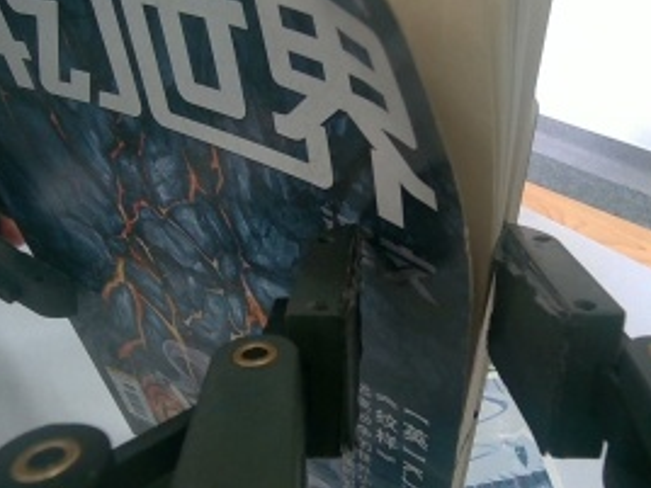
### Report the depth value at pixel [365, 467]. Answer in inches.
approx. 6 inches

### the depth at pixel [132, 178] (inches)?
approx. 6 inches

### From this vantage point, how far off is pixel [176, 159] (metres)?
approx. 0.14 metres

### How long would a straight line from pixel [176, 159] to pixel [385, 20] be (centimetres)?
approx. 7 centimetres

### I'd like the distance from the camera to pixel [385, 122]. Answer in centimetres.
approx. 10 centimetres

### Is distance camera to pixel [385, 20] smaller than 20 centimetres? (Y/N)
Y

